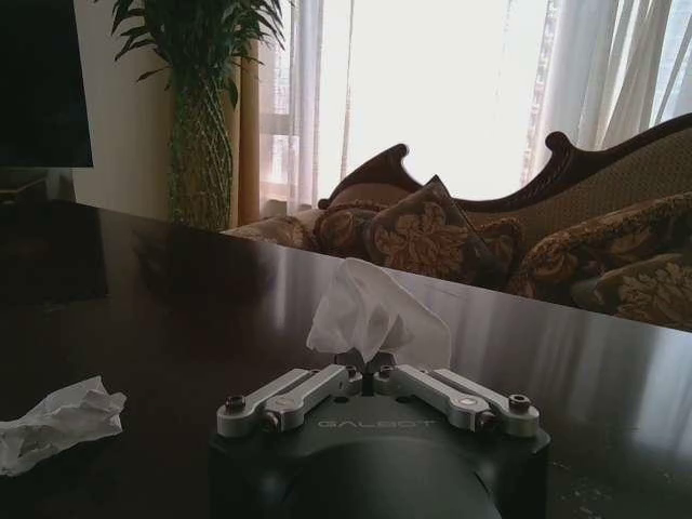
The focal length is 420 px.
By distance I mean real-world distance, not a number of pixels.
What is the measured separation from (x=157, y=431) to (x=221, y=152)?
75.45 inches

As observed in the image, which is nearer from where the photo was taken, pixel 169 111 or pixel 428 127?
pixel 428 127

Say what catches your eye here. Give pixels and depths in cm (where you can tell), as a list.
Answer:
- scrap (60,423): 16.8 cm
- wad (373,316)

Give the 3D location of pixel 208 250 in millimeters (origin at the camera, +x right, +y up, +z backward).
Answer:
(-146, 13, -461)

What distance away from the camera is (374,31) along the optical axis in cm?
213.6

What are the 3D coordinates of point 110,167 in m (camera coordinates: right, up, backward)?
(-1.325, 0.547, -2.400)

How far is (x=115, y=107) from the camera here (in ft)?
7.715

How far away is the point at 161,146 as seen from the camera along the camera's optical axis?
2668 mm

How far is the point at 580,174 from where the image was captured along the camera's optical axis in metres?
1.378

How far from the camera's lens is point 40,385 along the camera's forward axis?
0.217 meters

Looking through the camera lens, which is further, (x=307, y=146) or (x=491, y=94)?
(x=307, y=146)

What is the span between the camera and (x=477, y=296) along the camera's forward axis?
14.55 inches

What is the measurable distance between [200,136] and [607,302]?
1679 mm

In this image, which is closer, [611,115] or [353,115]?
[611,115]

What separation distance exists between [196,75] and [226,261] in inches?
65.53

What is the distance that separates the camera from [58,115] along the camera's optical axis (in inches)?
75.44

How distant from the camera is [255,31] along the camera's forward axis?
1957mm

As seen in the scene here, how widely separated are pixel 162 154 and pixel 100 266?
100.69 inches
